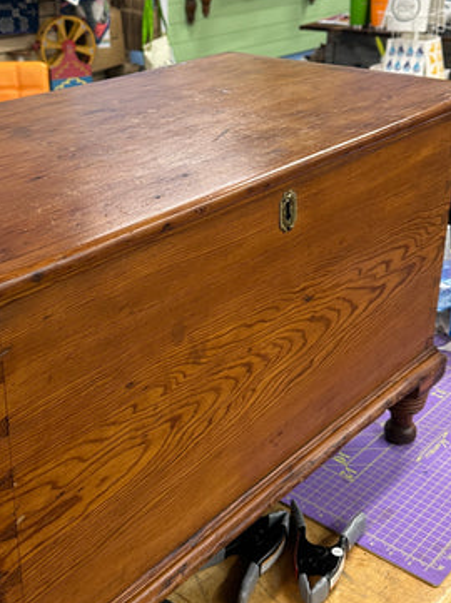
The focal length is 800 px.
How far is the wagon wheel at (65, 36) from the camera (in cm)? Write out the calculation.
Endpoints: (37, 42), (95, 42)
True size ≈ 28.2 cm
Apparent size = 95 − 37 = 58 px
Depth = focal length × true size / apparent size = 800 × 28.2 / 58 = 389.0 cm
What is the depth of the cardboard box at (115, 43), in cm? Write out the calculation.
Endpoints: (115, 8), (99, 73)
True size ≈ 35.7 cm
Apparent size = √((115 − 99)² + (73 − 8)²) = 67 px
Depth = focal length × true size / apparent size = 800 × 35.7 / 67 = 426.3 cm
